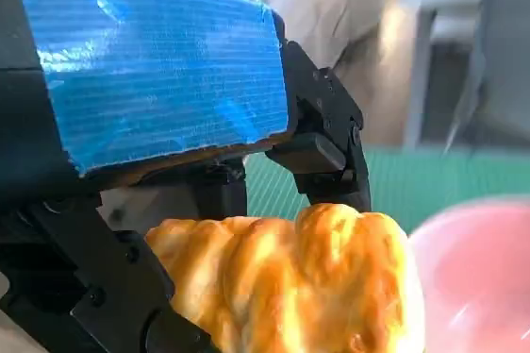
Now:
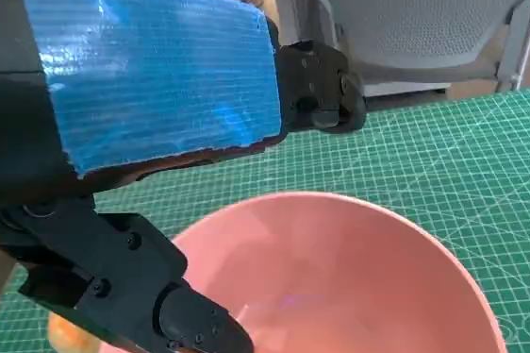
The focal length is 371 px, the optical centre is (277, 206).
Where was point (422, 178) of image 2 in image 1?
out of view
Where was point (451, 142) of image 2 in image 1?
out of view
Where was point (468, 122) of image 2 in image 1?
out of view
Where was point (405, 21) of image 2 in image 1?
out of view
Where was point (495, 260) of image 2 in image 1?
out of view
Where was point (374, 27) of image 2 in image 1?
[523, 88]
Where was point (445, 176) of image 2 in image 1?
out of view
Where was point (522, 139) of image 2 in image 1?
out of view
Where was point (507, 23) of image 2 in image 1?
out of view
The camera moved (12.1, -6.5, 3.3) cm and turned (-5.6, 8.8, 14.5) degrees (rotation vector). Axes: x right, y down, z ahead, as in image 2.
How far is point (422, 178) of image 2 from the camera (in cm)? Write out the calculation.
Match in image 1: out of view, so can't triangulate
Depth ≈ 36.0 cm
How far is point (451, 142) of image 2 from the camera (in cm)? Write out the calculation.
Match in image 1: out of view, so can't triangulate
Depth ≈ 38.3 cm
